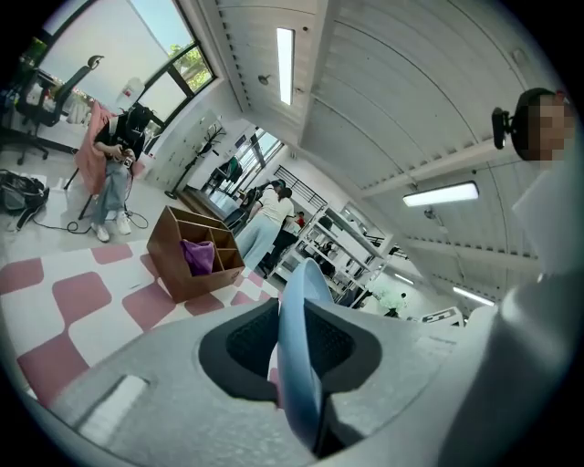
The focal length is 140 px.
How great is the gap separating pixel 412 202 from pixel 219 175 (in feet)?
16.33

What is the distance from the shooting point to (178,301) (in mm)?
199

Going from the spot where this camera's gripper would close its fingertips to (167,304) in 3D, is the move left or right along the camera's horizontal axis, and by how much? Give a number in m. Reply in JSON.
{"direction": "left", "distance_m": 0.222}

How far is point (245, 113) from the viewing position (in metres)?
3.02

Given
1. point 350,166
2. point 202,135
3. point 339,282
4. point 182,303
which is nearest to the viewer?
point 182,303

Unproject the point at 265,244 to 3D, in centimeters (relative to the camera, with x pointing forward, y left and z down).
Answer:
(188.0, 32.0, 18.6)

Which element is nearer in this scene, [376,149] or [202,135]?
[376,149]

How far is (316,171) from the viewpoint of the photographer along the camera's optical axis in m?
7.08

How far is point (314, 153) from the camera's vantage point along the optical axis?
307.7 cm

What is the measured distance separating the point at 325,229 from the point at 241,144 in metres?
3.90

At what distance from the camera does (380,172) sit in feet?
7.32

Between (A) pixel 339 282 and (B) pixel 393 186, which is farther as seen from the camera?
(A) pixel 339 282

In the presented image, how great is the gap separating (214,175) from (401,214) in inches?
207.55

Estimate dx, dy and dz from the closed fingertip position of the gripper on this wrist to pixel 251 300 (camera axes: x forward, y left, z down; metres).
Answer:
(0.267, 0.117, 0.152)

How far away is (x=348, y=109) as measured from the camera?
1.53 meters

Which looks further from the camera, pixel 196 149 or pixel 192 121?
pixel 196 149

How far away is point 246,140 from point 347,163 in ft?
11.25

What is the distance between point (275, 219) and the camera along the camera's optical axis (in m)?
1.88

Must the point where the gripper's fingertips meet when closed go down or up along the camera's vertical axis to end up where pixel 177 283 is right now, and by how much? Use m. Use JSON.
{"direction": "down", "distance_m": 0.040}

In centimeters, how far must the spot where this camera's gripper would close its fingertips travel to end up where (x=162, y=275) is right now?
27.7

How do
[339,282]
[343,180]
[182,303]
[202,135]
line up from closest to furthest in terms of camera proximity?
[182,303] < [202,135] < [343,180] < [339,282]

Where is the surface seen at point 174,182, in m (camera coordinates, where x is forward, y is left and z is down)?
(2.300, 2.347, -1.007)

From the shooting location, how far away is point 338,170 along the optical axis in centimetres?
309.5

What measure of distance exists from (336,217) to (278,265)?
5.122 ft

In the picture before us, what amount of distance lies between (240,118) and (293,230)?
359.3 cm

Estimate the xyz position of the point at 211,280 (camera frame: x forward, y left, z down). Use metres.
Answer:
(0.258, 0.160, 0.102)

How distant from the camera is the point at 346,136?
204.5 centimetres
